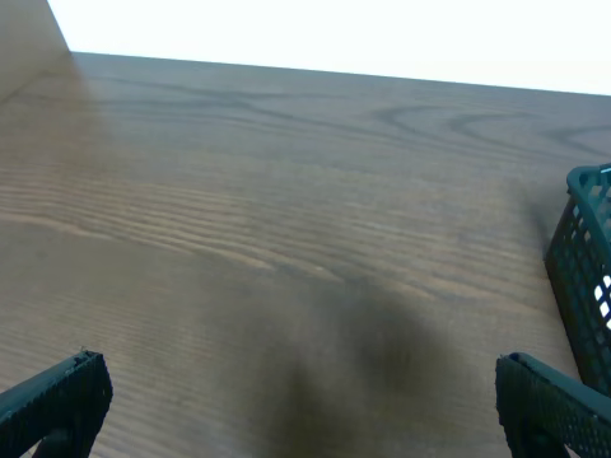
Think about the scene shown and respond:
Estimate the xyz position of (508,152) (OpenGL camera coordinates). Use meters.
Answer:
(0.222, 0.085, -0.457)

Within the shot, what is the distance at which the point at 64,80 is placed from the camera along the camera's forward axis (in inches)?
23.70

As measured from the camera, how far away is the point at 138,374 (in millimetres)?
299

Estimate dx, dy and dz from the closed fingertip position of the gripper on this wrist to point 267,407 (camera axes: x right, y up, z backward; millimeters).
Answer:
(-23, -88, -186)

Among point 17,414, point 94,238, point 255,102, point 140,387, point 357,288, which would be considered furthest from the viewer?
point 255,102

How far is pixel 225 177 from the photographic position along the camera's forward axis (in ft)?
1.45

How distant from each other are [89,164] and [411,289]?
0.38 m

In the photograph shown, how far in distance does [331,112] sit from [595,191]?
0.985ft

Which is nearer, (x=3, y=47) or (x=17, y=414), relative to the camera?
(x=17, y=414)

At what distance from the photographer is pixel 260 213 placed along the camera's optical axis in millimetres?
405

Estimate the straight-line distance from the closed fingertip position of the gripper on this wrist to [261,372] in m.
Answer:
0.22

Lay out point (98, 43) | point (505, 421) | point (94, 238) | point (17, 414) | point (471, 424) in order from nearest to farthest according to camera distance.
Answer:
point (17, 414) → point (505, 421) → point (471, 424) → point (94, 238) → point (98, 43)

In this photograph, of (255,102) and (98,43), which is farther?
(98,43)

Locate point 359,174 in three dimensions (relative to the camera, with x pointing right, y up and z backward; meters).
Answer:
(0.056, 0.057, -0.439)

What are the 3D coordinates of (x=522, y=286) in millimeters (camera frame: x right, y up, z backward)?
(178, -47, -341)

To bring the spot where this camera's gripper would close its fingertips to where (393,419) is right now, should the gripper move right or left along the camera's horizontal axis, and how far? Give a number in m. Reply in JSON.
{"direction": "right", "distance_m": 0.062}

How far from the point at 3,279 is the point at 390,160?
392 mm

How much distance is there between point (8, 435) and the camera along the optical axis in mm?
66

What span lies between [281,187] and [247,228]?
63 millimetres

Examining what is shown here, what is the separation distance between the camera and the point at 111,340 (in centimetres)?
31.7

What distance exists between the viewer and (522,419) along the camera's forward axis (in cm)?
8.4

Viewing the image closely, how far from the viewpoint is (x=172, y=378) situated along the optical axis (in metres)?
0.30

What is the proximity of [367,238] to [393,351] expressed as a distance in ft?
0.36

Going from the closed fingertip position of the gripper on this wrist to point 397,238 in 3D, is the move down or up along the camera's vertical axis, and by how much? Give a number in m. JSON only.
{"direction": "up", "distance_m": 0.025}

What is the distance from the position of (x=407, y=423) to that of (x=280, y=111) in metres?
0.39

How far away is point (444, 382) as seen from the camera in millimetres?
291

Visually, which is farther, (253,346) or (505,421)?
(253,346)
